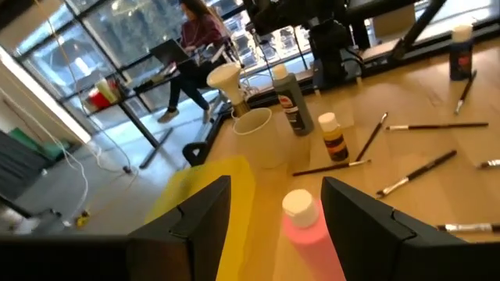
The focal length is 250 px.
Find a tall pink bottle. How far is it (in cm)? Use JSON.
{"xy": [305, 223], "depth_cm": 22.3}
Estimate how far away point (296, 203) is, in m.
0.223
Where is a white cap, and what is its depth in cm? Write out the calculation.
Pixel: (299, 206)
Endpoints: (291, 191), (309, 226)
Span in the image = √((309 - 291)² + (226 - 191)²) = 39 px
Physical span ≈ 3.4 cm
Distance from the camera = focal length · physical span / span in the image = 250 · 3.4 / 39 = 21.8 cm
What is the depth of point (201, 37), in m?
2.503
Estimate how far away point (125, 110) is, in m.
2.866
